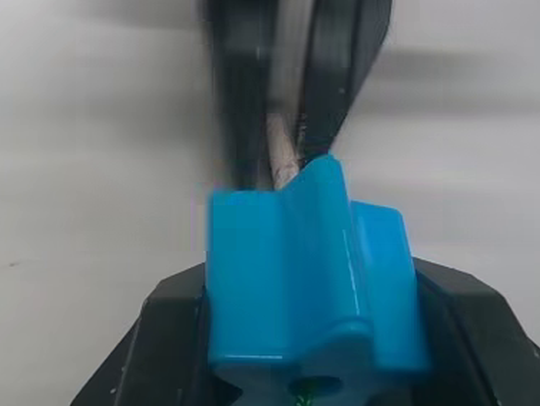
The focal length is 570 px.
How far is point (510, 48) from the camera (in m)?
0.160
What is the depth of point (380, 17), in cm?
11.5
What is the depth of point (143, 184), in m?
0.121
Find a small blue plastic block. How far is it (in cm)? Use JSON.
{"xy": [311, 274], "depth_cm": 7.4}
